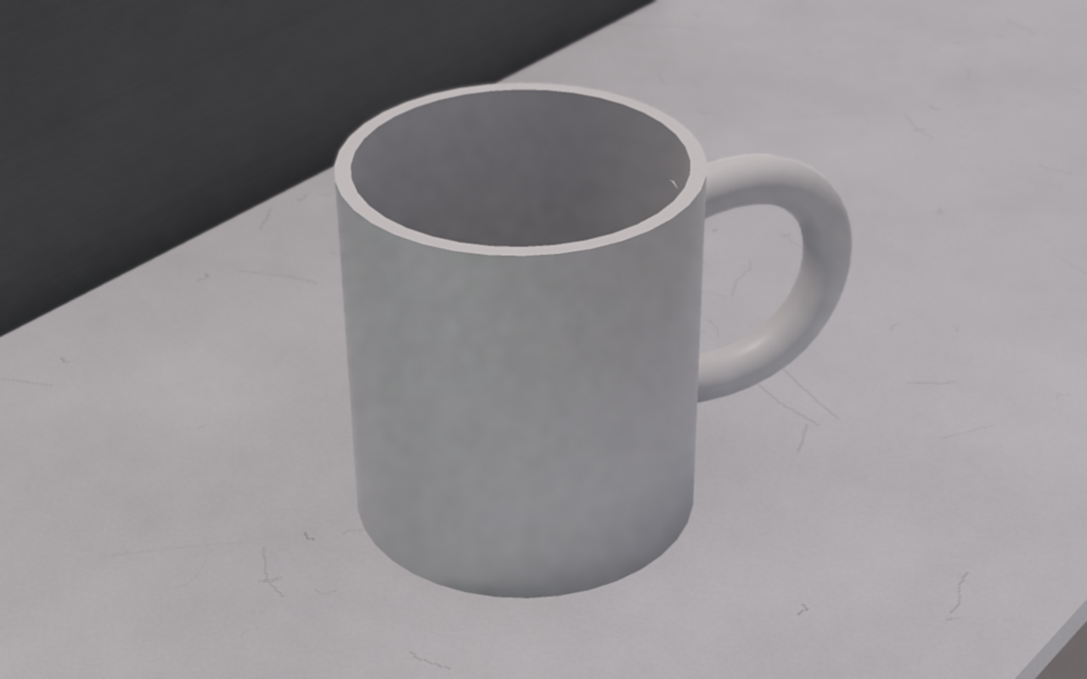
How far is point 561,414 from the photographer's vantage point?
368 mm

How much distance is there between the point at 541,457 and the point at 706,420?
0.249 ft

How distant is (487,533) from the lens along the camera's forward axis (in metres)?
0.382

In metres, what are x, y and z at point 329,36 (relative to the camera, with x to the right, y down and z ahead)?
(-0.054, -0.077, 0.521)

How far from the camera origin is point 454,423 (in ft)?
1.215

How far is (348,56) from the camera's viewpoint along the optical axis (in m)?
0.529

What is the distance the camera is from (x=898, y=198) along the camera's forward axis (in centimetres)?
52.3

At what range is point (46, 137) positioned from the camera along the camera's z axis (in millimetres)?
460

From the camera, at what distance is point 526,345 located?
0.359 m

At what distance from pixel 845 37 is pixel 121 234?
0.767ft

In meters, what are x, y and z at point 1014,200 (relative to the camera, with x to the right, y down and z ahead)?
(0.120, -0.035, 0.521)

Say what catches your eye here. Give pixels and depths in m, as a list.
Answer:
- mug (548,349): 0.360 m

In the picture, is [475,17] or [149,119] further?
[475,17]

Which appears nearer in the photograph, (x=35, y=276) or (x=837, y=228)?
(x=837, y=228)

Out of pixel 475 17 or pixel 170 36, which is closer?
pixel 170 36

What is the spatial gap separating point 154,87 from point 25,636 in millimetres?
151

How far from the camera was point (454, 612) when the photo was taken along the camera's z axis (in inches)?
15.20

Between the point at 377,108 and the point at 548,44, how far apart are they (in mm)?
72
